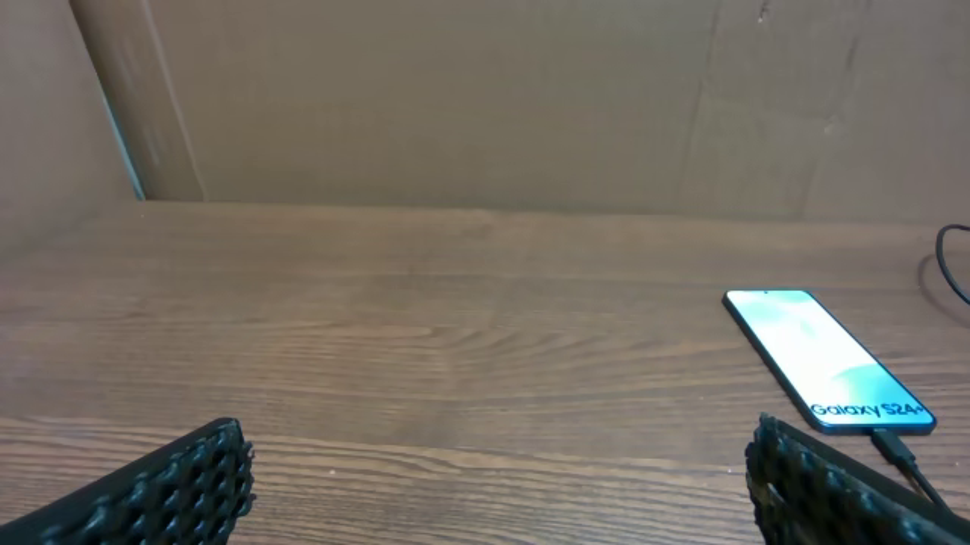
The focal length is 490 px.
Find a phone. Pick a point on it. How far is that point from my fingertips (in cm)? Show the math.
Where the fingertips would meet: pixel (481, 447), depth ≈ 9.5 cm
Phone: pixel (851, 398), depth ≈ 32.1 cm
Forward = object depth − fingertip depth = 32.1 − 9.5 = 22.6 cm
Right of the fingertips ≈ 24.1 cm
Down from the fingertips ≈ 4.9 cm
Total distance = √(forward² + right² + down²) = √(22.6² + 24.1² + 4.9²) = 33.4 cm
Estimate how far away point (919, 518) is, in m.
0.064
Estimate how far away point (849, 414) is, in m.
0.310
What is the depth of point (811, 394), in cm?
32.6
